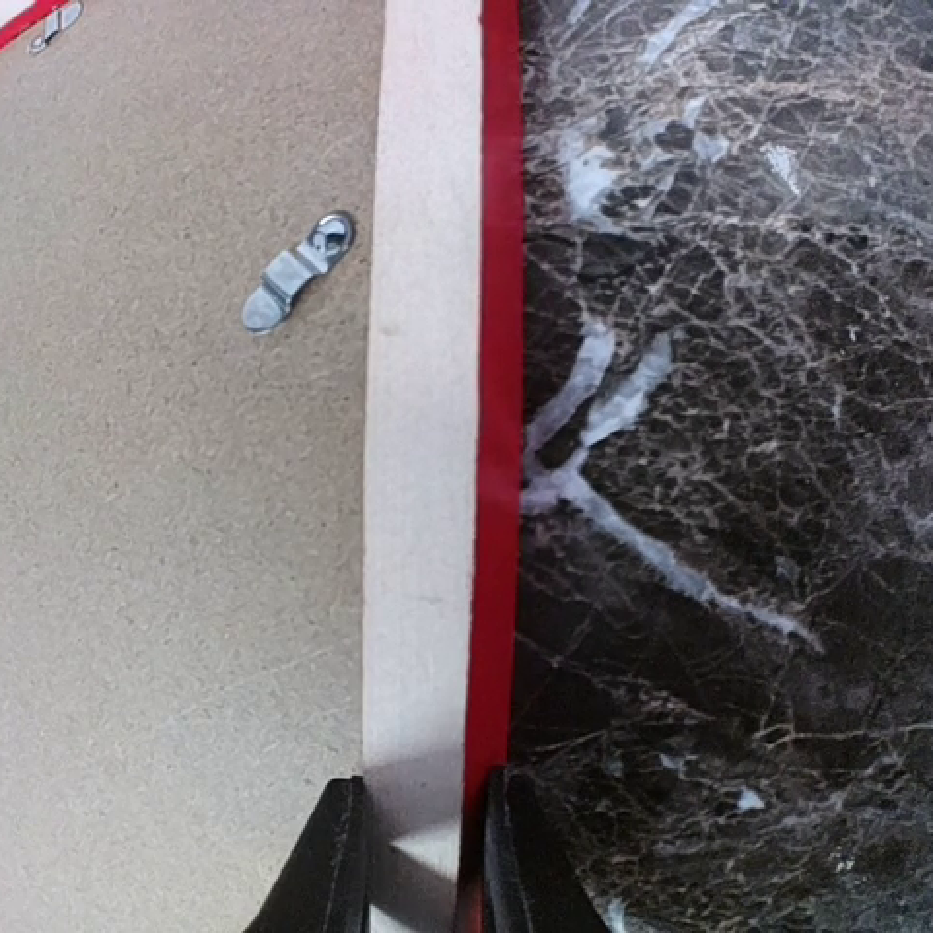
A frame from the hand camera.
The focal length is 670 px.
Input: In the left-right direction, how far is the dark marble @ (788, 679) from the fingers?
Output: right: 52 millimetres
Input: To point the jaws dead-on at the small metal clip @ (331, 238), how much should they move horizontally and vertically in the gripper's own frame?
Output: left: 16 millimetres / up: 76 millimetres
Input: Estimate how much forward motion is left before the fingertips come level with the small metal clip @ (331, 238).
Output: 48 millimetres
